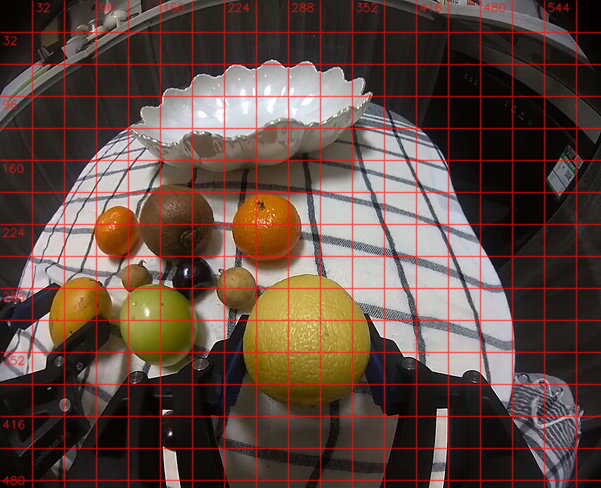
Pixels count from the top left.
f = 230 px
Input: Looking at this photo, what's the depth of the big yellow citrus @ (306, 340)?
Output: 74 millimetres
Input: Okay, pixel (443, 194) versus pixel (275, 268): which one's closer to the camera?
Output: Pixel (275, 268)
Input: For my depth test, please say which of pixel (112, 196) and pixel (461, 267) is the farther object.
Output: Pixel (112, 196)
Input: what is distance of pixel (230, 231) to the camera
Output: 179 millimetres
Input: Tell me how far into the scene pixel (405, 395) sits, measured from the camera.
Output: 61 millimetres
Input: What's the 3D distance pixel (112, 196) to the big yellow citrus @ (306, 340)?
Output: 290 millimetres
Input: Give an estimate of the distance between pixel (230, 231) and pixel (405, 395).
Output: 165 millimetres
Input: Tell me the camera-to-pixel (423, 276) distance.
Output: 159 millimetres
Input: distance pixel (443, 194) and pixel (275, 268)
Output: 195 millimetres
